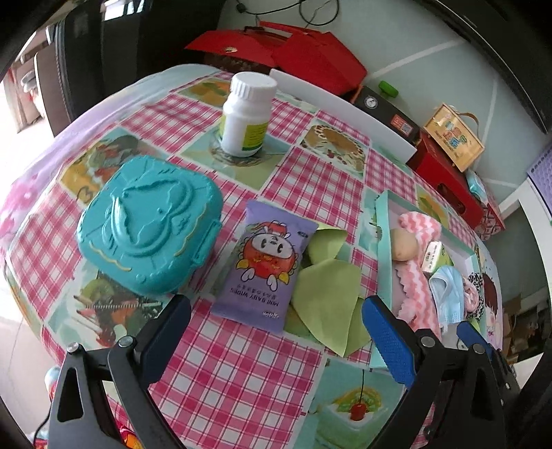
Input: Determine whether the purple wipes pack is narrower than 0.03 m.
Output: No.
Input: Determine the length of the purple wipes pack. Tell me briefly.
Output: My estimate is 0.101 m.
Input: In three-dimensional space, how far apart are the green cloth at pixel 324,299 and the teal plastic case at pixel 152,225? Tell me briefly.
Output: Roughly 0.149 m in a straight line.
